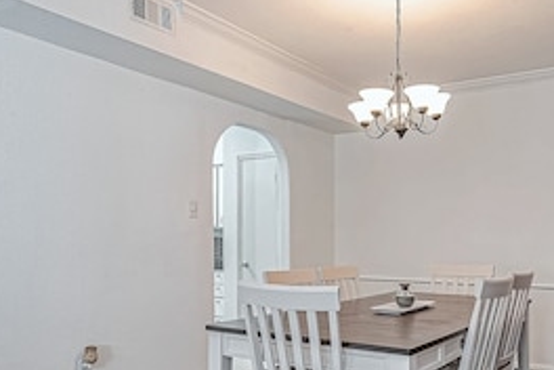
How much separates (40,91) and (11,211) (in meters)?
0.70

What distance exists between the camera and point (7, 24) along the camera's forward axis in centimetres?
331

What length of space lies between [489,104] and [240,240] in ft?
8.83

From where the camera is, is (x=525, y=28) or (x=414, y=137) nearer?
(x=525, y=28)

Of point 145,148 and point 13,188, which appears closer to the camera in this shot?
point 13,188

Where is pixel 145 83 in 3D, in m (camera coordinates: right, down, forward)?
(-0.85, -0.65, 4.08)

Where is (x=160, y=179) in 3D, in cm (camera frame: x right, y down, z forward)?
(-78, -1, 412)

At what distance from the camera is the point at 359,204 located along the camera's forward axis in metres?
5.80

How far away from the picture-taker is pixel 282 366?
2256 millimetres

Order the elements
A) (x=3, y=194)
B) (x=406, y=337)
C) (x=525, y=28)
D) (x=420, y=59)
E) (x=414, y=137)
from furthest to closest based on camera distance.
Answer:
(x=414, y=137), (x=420, y=59), (x=525, y=28), (x=3, y=194), (x=406, y=337)

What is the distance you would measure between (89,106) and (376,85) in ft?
8.66

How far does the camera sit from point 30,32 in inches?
134

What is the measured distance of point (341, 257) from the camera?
19.2 feet

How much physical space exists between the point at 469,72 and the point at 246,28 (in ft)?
6.42

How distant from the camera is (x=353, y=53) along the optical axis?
4.52m

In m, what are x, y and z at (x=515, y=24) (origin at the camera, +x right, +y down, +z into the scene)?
(1.55, -1.02, 3.82)

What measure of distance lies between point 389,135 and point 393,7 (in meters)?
2.18

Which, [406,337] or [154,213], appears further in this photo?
[154,213]

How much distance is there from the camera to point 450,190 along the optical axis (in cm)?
524

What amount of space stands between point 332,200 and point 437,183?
3.63ft

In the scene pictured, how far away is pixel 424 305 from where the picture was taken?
3220 mm

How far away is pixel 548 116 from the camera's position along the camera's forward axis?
188 inches

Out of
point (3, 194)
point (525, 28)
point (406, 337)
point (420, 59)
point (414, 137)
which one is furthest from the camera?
point (414, 137)
